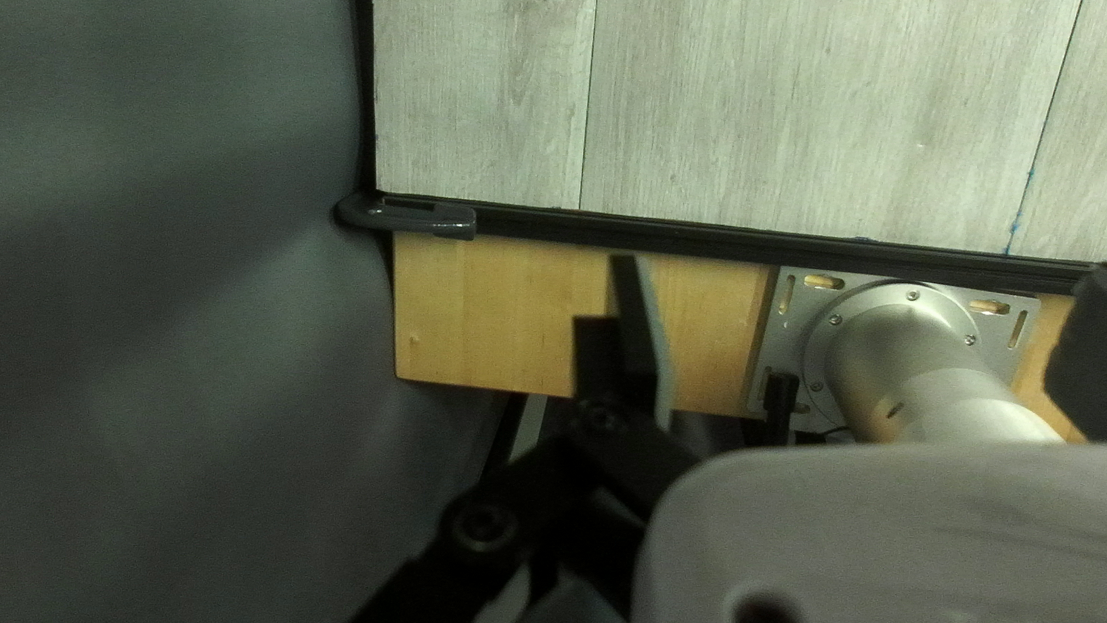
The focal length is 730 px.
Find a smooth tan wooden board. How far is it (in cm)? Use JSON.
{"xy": [830, 54], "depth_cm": 48.8}
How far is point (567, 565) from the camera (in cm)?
10.7
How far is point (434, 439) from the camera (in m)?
0.67
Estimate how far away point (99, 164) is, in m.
0.30
